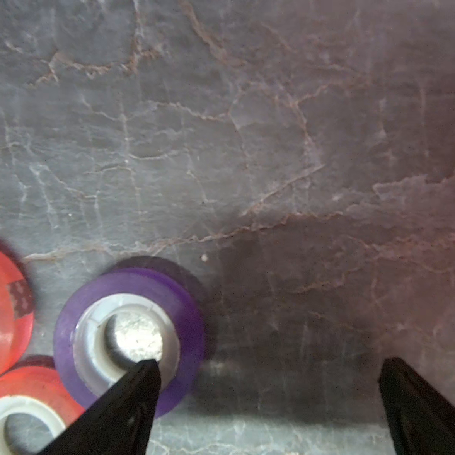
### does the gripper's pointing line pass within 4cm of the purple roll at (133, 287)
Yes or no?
no

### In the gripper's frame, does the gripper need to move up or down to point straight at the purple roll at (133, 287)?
up

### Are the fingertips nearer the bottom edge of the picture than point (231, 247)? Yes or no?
yes

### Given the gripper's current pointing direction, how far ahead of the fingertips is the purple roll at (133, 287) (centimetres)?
1.6

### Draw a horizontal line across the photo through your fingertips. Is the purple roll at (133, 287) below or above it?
above

